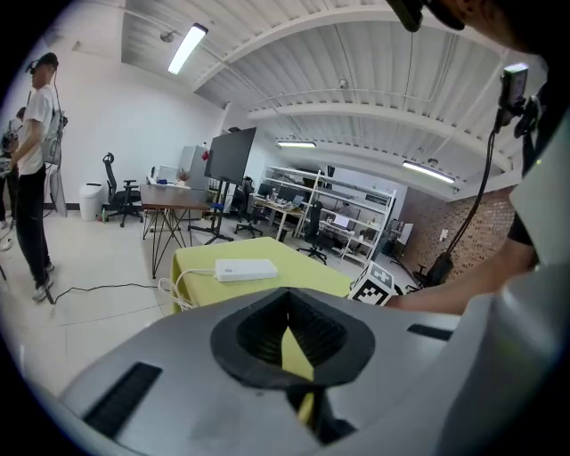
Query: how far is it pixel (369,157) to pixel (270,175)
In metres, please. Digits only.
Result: 3.14
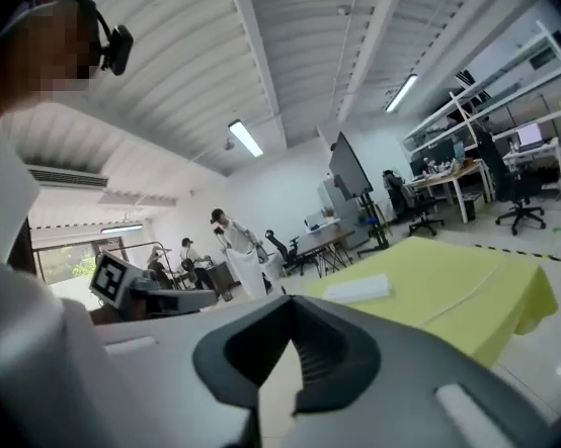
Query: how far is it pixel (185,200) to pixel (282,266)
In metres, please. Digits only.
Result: 3.17
